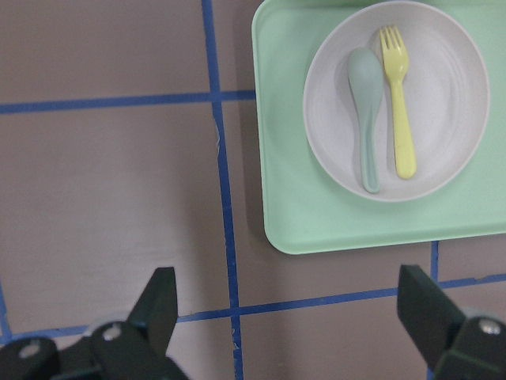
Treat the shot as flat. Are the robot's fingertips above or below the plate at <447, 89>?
The robot's fingertips appear below the plate at <447, 89> in the shot.
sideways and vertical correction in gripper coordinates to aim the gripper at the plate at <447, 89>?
Move the gripper 182 millimetres right and 94 millimetres up.
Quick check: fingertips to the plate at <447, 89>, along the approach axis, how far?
262 millimetres from the fingertips.
